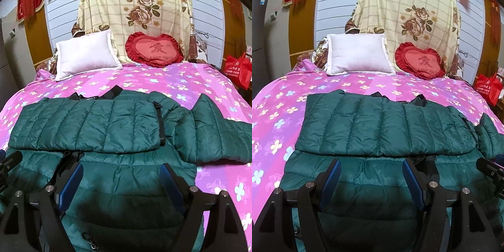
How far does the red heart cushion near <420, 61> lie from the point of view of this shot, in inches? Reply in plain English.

The depth is 31.5 inches.

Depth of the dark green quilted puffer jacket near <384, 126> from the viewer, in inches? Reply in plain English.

8.0 inches or so.

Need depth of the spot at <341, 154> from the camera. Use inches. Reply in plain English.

I'd say 6.8 inches.

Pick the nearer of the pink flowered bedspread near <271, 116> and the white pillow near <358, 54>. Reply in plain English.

The pink flowered bedspread is in front.

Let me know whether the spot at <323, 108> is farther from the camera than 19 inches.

Nope

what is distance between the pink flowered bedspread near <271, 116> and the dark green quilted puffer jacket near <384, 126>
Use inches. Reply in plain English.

14.2 inches or so.

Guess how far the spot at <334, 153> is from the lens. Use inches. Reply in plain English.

Close to 6.7 inches.

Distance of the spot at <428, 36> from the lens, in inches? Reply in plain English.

Approximately 28.6 inches.

